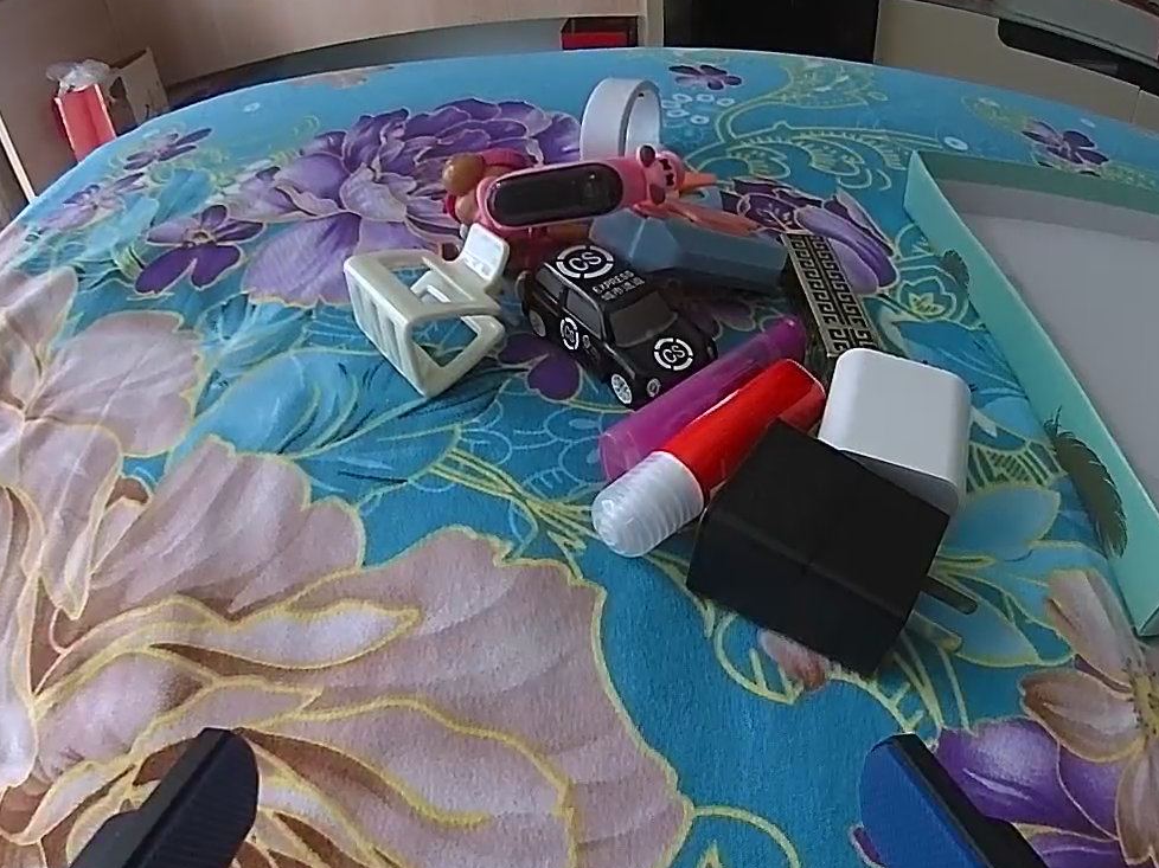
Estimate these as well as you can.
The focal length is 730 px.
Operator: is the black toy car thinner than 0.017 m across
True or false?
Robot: False.
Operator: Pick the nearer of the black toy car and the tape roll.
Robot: Going with the black toy car.
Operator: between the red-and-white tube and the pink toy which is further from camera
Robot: The pink toy, by depth.
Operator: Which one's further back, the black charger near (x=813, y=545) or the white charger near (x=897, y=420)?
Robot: The white charger is farther.
